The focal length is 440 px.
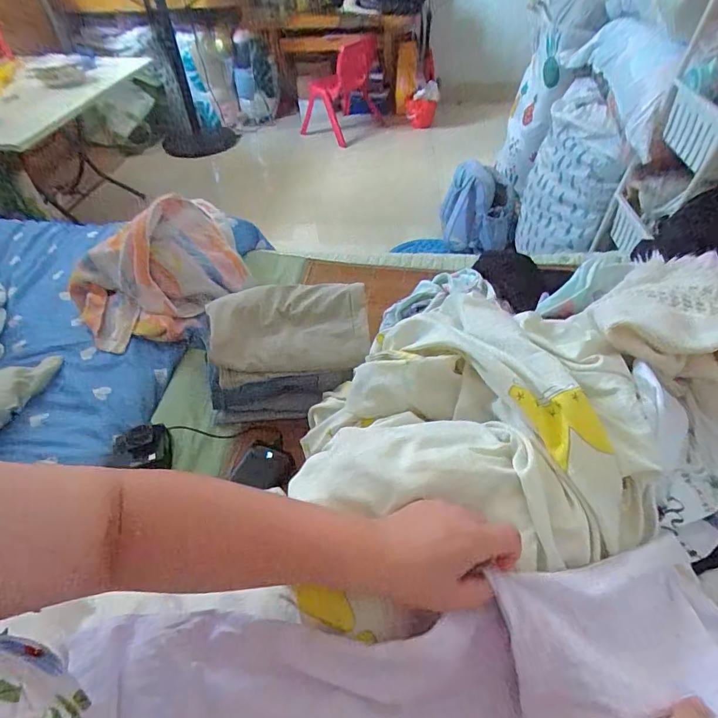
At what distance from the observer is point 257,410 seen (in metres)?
0.727

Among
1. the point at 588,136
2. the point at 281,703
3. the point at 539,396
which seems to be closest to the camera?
the point at 281,703

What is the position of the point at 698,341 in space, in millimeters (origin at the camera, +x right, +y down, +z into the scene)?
(376, -19, 486)

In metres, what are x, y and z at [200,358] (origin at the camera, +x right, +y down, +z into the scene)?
(-0.301, -0.002, 0.836)

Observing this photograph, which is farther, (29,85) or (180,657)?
(29,85)

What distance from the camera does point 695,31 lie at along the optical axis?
37.32 inches

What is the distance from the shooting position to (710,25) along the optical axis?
3.044ft

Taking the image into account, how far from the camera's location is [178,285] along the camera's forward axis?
2.808ft

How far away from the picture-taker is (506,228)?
169.1 cm

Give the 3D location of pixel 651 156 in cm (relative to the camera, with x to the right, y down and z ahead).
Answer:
(73.1, -50.5, 109.8)

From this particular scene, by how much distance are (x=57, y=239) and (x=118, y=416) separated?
0.645 metres

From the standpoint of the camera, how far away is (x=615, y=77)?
49.36 inches

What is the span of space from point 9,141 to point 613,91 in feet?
6.654

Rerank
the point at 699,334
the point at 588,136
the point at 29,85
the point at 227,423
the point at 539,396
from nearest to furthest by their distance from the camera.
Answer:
the point at 539,396, the point at 699,334, the point at 227,423, the point at 588,136, the point at 29,85

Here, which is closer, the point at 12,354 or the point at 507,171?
the point at 12,354

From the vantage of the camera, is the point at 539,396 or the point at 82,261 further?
the point at 82,261

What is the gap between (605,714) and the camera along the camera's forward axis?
291 millimetres

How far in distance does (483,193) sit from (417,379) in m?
1.390

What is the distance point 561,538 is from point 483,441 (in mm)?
104

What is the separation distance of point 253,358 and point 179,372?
0.713 ft

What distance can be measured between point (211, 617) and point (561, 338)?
47.0cm

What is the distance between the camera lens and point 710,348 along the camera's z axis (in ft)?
1.579

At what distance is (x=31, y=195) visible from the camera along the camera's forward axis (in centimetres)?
171.9
